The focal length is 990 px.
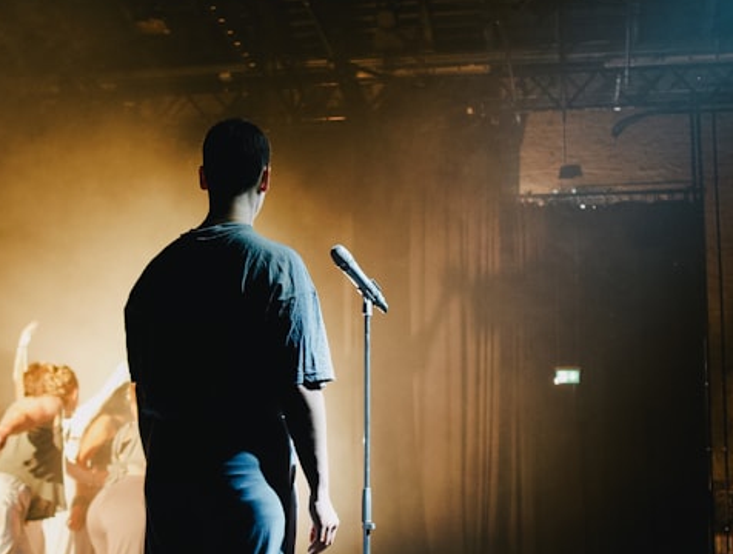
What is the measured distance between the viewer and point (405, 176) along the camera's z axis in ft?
31.2

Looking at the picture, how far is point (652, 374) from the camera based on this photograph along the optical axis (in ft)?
31.1

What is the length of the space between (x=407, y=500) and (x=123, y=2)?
4.96 m

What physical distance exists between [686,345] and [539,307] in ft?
4.41

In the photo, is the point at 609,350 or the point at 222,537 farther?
the point at 609,350

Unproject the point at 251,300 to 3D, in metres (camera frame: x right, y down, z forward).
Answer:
(-0.22, 0.05, 1.86)

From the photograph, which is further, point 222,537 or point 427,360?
point 427,360

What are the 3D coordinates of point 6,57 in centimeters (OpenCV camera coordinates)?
(-310, -189, 841)

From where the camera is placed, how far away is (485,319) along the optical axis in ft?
30.8

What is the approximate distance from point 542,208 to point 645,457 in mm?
2507

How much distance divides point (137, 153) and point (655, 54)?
4865 millimetres

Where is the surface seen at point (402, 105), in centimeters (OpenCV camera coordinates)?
(31, -161, 971)

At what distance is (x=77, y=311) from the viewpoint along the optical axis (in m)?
9.21

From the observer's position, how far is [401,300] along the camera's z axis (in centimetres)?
914

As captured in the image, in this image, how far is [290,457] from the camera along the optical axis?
1.90 meters

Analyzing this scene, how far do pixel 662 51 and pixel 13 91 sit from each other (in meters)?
6.08

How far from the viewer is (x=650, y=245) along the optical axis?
9.76m

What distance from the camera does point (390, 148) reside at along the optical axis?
957 cm

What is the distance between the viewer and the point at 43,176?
9596 mm

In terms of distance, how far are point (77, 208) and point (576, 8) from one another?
192 inches
